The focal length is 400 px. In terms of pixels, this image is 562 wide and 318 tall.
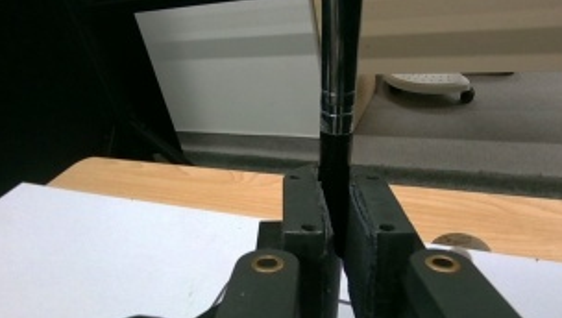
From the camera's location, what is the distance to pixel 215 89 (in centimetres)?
163.4

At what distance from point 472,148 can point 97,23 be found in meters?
1.364

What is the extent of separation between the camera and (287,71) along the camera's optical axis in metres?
1.460

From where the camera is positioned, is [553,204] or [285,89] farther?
[285,89]

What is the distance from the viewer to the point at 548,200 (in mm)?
347

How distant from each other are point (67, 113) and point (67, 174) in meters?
0.989

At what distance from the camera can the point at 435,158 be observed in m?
1.411

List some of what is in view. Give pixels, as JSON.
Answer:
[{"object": "pen", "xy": [339, 45]}]

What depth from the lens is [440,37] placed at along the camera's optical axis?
1221mm

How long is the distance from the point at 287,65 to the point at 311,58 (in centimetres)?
9.7

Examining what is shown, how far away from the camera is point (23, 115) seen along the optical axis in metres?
1.327

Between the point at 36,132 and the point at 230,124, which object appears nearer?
the point at 36,132

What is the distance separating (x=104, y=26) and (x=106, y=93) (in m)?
0.232

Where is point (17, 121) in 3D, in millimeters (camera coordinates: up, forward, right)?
(121, 1314, -843)

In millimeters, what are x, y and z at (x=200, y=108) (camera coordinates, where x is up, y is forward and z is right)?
(214, 1720, -337)

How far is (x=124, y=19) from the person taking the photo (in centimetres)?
137.1

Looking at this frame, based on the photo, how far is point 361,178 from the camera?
10.1 cm

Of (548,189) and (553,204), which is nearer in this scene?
(553,204)
